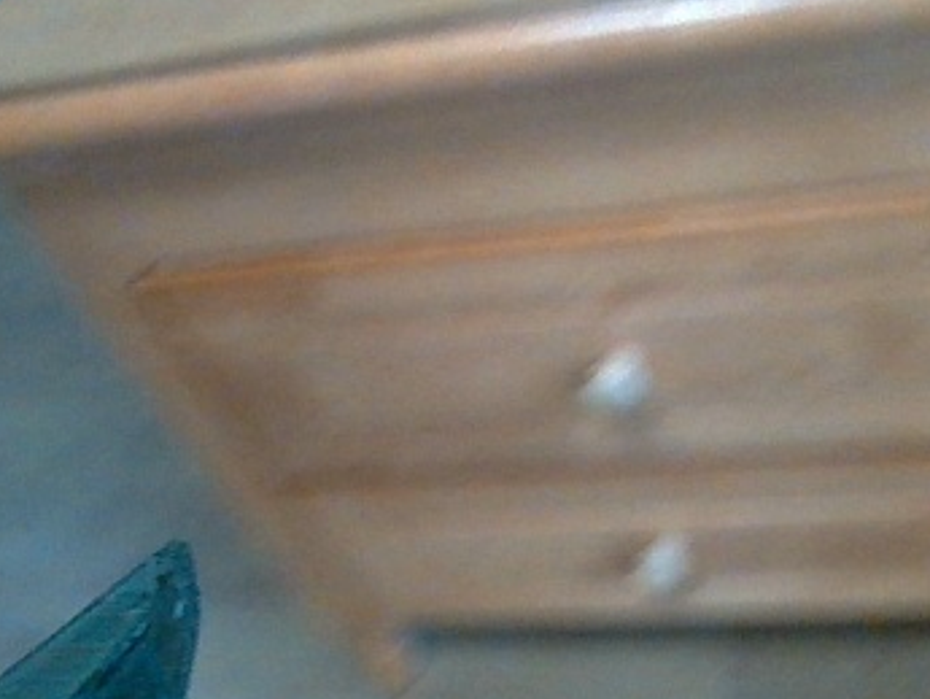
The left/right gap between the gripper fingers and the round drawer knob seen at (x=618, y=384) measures 0.04 meters right.
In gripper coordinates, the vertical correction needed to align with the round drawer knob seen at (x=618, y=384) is 0.17 meters down.
